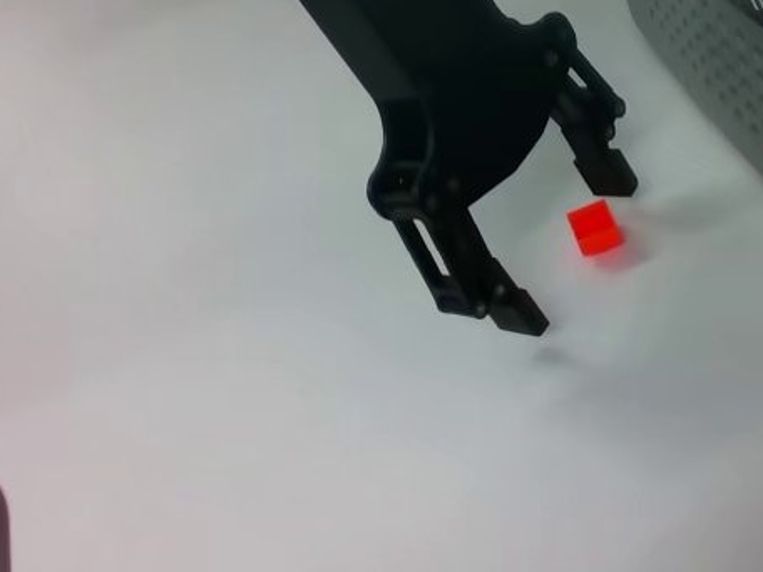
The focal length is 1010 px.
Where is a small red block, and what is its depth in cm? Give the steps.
Pixel: (594, 228)
Edges: (587, 207), (604, 251)
Size in pixels = √((604 − 587)² + (251 − 207)²) = 47 px
True size ≈ 1.7 cm
Distance = focal length × true size / size in pixels = 1010 × 1.7 / 47 = 36.5 cm
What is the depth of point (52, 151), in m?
0.55
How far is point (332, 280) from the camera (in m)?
0.41
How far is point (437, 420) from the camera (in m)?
0.35
